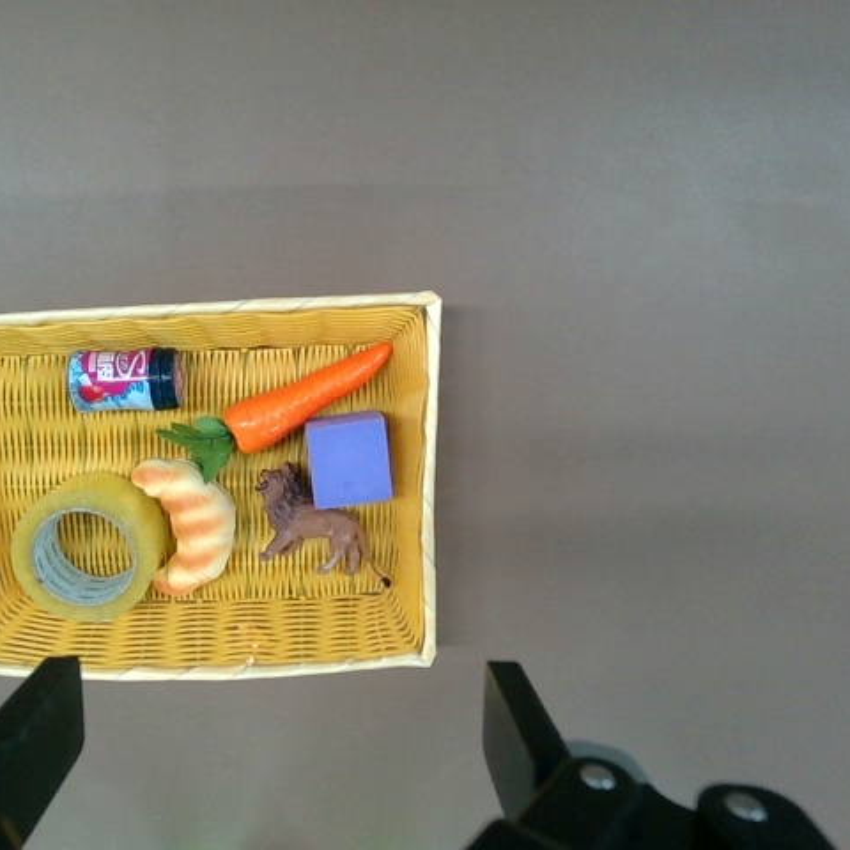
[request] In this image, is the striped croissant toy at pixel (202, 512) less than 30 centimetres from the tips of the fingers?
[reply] No
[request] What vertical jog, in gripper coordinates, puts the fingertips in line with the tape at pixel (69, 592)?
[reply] Down 11.8 centimetres
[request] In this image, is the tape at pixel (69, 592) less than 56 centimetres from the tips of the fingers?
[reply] Yes
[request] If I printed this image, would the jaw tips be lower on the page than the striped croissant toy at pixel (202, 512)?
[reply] Yes
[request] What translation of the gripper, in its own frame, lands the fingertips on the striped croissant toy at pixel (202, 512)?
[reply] Left 9.1 centimetres / down 5.1 centimetres / forward 37.6 centimetres
